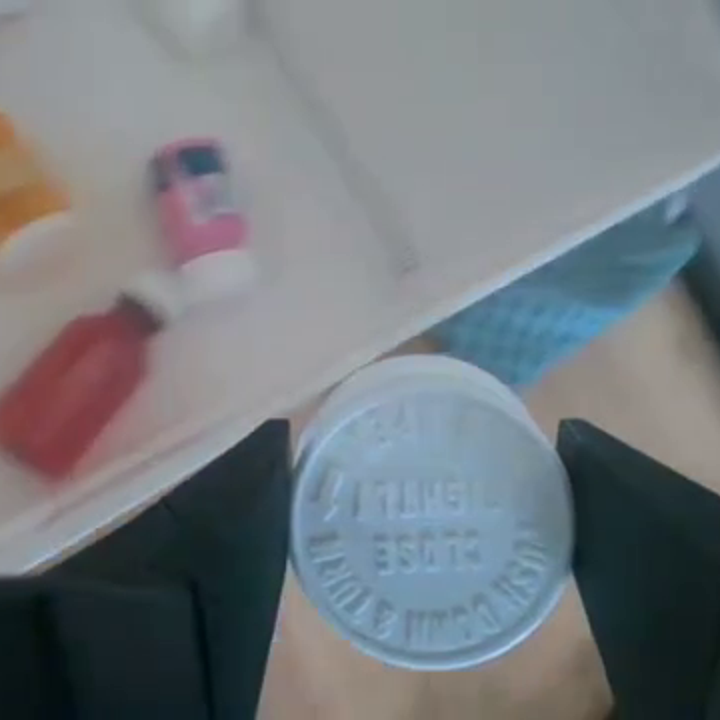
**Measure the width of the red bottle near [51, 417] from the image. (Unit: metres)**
0.043 metres

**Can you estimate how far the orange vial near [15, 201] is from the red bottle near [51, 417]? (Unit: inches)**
Somewhere around 4.1 inches.

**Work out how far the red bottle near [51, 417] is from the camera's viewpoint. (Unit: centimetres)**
About 29.1 centimetres.

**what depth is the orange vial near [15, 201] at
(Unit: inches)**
That's 12.0 inches.

